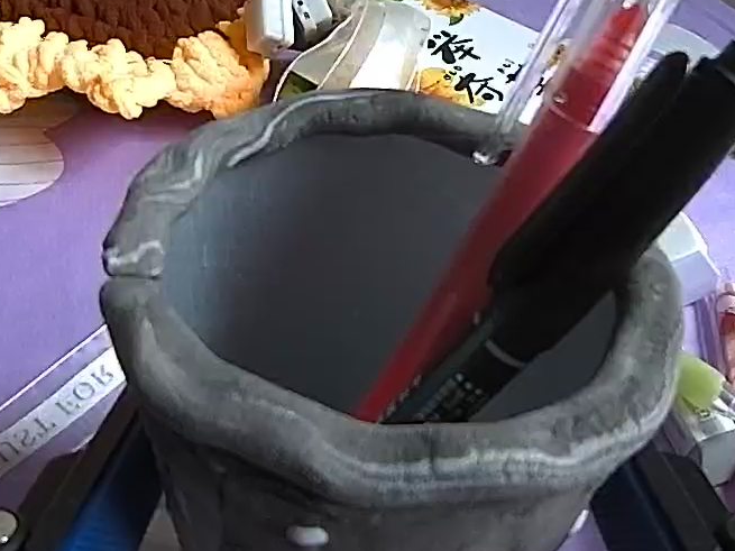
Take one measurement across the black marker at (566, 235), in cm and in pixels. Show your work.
True span ≈ 1.3 cm
Edges: (535, 209), (619, 280)
Apparent span = sqrt((619 - 535)^2 + (280 - 209)^2) = 110 px
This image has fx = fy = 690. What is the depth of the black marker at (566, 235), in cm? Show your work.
Depth = focal length * true span / apparent span = 690 * 1.3 / 110 = 8.2 cm
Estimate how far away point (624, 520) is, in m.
0.089
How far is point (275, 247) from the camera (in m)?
0.112
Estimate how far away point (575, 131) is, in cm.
8.9
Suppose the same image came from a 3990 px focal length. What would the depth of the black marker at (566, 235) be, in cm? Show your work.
Depth = focal length * true span / apparent span = 3990 * 1.3 / 110 = 47.2 cm
